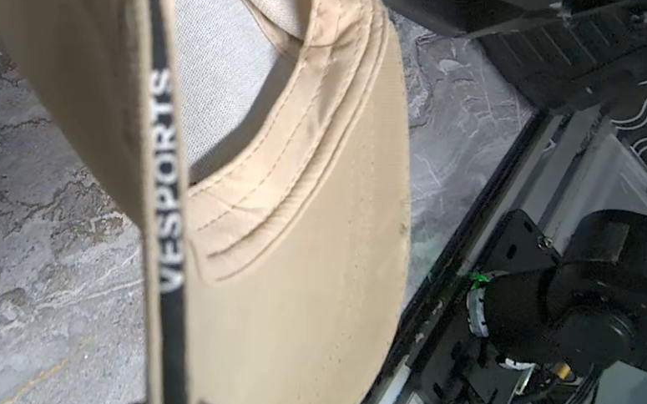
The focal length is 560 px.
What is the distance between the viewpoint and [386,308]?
0.228 metres

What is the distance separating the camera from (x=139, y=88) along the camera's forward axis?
0.214ft

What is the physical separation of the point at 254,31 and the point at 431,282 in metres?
0.348

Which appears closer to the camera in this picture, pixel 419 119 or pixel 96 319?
pixel 96 319

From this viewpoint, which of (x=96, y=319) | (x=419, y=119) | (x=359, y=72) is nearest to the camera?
(x=359, y=72)

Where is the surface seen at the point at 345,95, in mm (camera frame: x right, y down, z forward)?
(7, -37, 209)

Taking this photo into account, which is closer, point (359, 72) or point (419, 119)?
point (359, 72)

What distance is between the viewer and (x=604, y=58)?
1.828 feet

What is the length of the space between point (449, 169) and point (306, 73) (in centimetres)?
36.5

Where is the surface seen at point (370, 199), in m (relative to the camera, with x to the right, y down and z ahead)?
(0.015, -0.002, 0.218)

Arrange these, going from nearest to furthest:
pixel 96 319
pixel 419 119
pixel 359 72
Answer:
pixel 359 72
pixel 96 319
pixel 419 119

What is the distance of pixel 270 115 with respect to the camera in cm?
19.0

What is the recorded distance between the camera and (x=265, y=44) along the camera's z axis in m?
0.195

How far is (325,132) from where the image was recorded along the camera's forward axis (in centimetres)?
20.2

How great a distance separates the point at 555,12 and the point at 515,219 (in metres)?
0.321

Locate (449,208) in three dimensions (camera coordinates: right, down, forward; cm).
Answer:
(10.2, 0.1, 53.5)

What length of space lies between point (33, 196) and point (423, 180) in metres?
0.331

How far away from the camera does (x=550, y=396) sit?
0.502 meters

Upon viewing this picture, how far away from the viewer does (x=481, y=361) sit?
490 millimetres

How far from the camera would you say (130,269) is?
0.356 metres

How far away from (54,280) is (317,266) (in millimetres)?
210

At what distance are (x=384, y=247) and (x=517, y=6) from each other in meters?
0.118
